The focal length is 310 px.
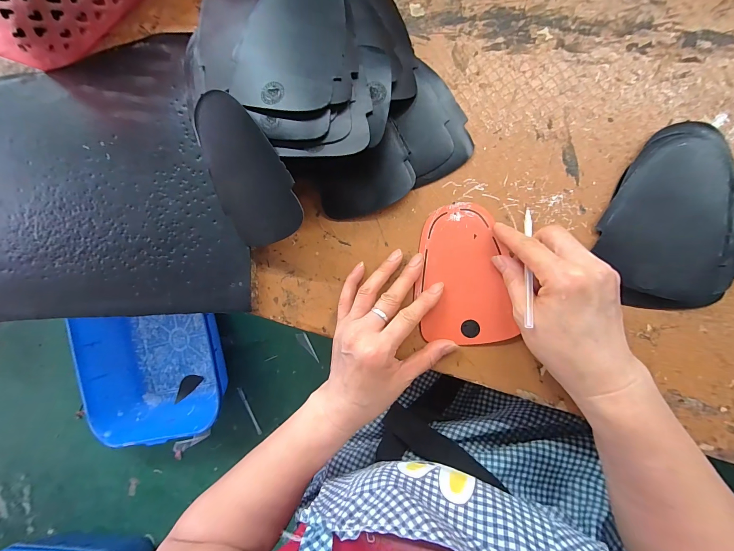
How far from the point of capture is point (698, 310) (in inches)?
10.49

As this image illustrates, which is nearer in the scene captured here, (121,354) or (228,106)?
(228,106)

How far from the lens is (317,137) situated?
26.4 cm

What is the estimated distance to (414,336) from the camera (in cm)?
31.7

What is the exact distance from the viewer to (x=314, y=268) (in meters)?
0.334

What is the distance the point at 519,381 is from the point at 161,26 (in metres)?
0.562

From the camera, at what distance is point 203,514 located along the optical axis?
309mm

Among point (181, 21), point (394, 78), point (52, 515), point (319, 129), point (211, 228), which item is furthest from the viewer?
point (52, 515)

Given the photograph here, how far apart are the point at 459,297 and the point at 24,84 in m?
0.581

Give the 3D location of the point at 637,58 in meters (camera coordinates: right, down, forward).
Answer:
(0.238, -0.191, 0.277)

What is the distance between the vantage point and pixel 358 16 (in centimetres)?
28.5

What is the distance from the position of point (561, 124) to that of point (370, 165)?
0.179m

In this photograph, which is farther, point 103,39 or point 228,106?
point 103,39

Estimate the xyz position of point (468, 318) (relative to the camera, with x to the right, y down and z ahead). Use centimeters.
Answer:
(9.7, 4.1, 30.2)

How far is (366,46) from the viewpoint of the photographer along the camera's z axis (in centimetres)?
28.0

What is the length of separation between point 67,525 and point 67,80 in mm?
1665

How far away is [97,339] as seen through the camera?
1.123 metres

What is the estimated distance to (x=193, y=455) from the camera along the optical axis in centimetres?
116.8

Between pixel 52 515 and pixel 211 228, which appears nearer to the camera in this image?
pixel 211 228

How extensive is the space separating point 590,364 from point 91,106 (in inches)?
22.45

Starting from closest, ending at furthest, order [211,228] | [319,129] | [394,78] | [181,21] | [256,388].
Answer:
[319,129]
[394,78]
[211,228]
[181,21]
[256,388]

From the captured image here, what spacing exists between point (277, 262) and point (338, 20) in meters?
0.231

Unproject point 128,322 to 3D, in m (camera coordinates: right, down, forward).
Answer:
(-0.897, 0.178, 1.180)
